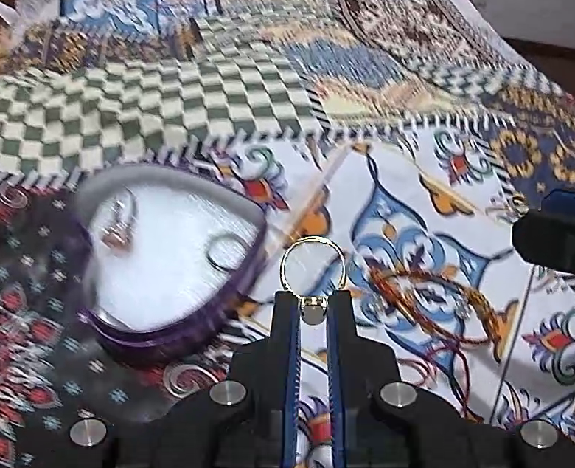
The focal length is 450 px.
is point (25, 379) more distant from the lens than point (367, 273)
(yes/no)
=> No.
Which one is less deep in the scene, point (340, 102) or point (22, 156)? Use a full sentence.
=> Of point (340, 102) and point (22, 156), the camera is closer to point (22, 156).
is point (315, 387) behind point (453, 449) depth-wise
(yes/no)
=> Yes.
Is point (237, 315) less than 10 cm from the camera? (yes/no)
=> No.
